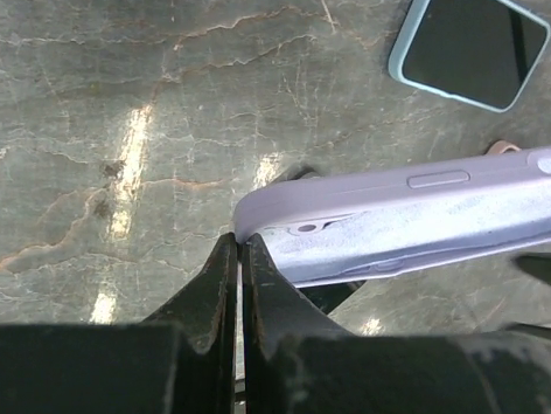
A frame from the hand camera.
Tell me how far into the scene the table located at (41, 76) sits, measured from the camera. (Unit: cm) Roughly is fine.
about 21 centimeters
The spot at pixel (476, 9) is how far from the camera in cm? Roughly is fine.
about 32 centimeters
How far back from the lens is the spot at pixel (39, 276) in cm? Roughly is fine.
about 26 centimeters
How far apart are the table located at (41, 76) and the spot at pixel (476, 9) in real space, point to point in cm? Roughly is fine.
about 28 centimeters
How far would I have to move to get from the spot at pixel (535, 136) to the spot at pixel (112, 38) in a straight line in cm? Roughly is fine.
about 42 centimeters
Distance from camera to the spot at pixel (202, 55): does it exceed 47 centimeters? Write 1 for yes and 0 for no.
0
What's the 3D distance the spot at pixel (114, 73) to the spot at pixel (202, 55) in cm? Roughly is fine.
about 5 centimeters
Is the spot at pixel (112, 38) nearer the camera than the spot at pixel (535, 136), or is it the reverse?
the spot at pixel (112, 38)
